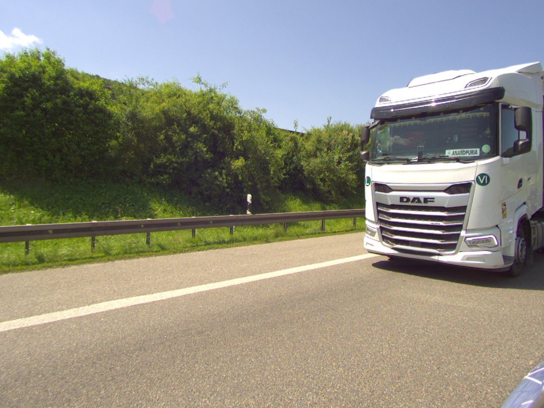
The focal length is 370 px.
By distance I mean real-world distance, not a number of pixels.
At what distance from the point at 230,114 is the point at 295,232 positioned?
6.33 metres

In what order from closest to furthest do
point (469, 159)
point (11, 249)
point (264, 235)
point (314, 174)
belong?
point (469, 159) < point (11, 249) < point (264, 235) < point (314, 174)

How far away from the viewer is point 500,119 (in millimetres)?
6428

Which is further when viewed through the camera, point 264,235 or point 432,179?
point 264,235

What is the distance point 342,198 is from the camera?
65.9ft

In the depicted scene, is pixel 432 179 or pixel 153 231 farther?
pixel 153 231

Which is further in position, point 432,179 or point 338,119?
point 338,119

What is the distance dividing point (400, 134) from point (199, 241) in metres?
5.48

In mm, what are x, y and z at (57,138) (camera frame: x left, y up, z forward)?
(6952, 2036, 11465)

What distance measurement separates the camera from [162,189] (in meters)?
13.4

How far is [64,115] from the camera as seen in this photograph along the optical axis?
1121 centimetres

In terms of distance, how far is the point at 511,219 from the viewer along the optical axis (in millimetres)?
6639

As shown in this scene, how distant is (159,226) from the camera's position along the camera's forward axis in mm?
8800

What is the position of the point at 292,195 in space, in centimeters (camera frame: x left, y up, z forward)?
(-94, 38, 1825)

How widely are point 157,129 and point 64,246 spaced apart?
700 centimetres

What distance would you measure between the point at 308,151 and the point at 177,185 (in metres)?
9.61

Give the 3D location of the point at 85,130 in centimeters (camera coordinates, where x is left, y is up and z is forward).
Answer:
(610, 232, 1164)

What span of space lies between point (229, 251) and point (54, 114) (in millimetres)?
7585

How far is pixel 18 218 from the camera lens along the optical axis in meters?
9.33

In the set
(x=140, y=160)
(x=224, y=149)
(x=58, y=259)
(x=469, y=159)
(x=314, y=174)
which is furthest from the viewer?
(x=314, y=174)

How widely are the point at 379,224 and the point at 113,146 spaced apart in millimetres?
8983

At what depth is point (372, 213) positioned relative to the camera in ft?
25.2

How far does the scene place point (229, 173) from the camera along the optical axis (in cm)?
1422
